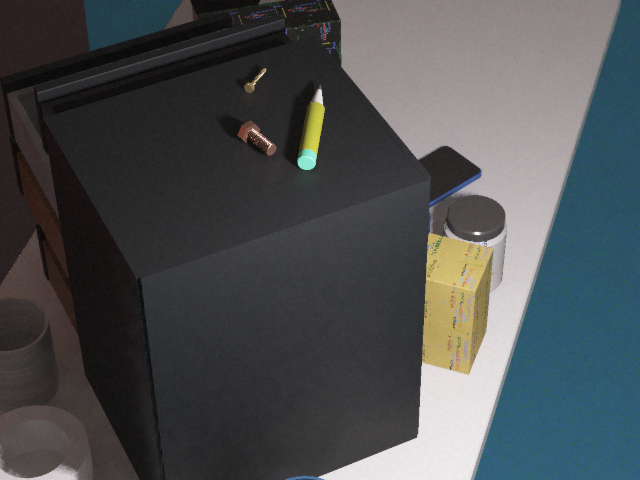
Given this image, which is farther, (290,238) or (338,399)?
(338,399)

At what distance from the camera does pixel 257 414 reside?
1.574 m

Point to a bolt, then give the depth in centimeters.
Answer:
(256, 138), 149.5 centimeters

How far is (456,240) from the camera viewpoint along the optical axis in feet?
5.745

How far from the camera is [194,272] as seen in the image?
1.409 metres

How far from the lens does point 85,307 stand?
1655mm

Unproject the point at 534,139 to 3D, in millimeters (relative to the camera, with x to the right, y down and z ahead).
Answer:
(272, -128, 2073)

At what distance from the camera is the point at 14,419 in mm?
1685

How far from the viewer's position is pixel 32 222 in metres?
2.617

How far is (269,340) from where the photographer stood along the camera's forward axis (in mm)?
1512

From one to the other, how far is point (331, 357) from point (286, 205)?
0.193 m

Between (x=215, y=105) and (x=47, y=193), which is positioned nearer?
(x=215, y=105)

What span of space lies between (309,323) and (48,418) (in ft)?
1.092

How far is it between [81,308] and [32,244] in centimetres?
29.0

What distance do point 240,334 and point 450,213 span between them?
41.7 cm

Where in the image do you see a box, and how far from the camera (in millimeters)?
(455, 302), 1717 millimeters

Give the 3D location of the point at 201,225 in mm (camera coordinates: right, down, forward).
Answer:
(-104, -13, 1431)

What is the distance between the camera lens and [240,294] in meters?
1.454

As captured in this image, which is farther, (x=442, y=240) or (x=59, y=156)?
(x=442, y=240)
